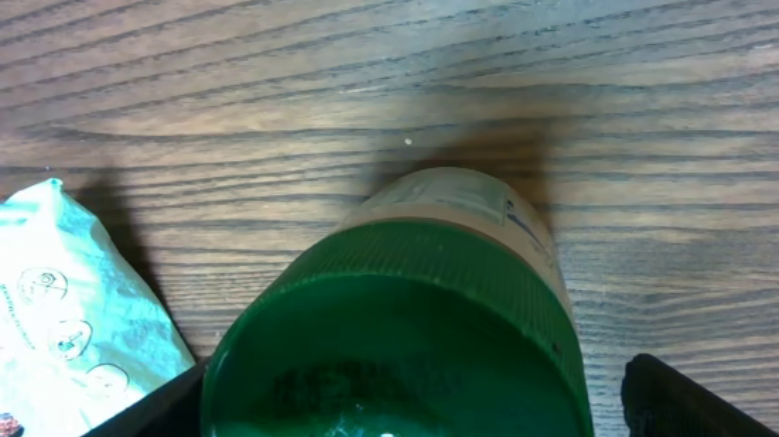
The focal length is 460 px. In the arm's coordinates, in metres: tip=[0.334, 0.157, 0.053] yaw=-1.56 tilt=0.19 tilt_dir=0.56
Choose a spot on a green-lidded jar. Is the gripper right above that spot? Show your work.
Green-lidded jar: pixel (399, 358)
Going straight down, the gripper lands at: (467, 265)
Error right in the picture: about -0.005 m
Error up in the picture: about 0.020 m (as if seen from straight overhead; perspective puts the point's pixel below the landing spot)
Picture right, in the arm's axes = (cos(yaw), sin(yaw)) = (cos(-1.56), sin(-1.56)) = (0.011, -1.000)
Picture up, in the arm's axes = (-sin(yaw), cos(yaw)) = (1.000, 0.011)
Move = error right * picture right + error up * picture up = -0.005 * (0.011, -1.000) + 0.020 * (1.000, 0.011) = (0.020, 0.005) m
Target = tip + move = (0.334, 0.157) + (0.020, 0.005) = (0.354, 0.162) m
Distance to move = sqrt(0.020^2 + 0.005^2) = 0.021 m
Lined up (within 0.02 m)? 0.021 >= 0.02, so no
